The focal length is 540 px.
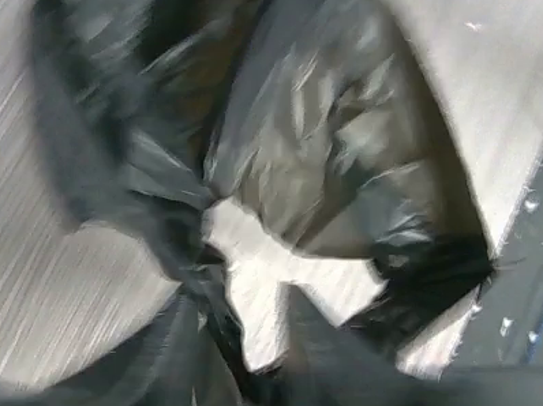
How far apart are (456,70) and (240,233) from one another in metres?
0.199

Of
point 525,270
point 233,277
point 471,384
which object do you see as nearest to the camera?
point 471,384

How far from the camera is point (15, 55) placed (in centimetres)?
29.4

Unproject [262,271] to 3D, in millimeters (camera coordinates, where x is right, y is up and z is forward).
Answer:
(-6, -43, 334)

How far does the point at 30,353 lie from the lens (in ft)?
0.941

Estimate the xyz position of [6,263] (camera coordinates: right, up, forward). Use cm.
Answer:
(-14.5, -3.3, 28.5)

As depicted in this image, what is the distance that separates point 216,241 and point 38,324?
4.37 inches

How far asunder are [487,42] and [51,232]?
33.0 centimetres

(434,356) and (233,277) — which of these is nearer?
(233,277)

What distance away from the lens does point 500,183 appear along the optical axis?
0.398 metres

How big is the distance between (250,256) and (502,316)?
0.199 m

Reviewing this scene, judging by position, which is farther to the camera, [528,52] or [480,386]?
[528,52]

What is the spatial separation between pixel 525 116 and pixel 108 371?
40.4cm

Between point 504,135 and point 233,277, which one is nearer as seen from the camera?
point 233,277

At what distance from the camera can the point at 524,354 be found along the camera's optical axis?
39.7cm

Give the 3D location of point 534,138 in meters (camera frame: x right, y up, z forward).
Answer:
(0.198, 0.049, 0.411)

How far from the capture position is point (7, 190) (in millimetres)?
288

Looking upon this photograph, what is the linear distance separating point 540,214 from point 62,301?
0.344 metres

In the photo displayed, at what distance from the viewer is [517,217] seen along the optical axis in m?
0.402

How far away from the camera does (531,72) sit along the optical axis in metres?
0.414

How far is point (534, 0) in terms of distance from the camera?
419mm

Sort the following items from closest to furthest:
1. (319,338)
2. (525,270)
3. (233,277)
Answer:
(319,338), (233,277), (525,270)

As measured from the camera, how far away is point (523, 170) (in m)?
0.406
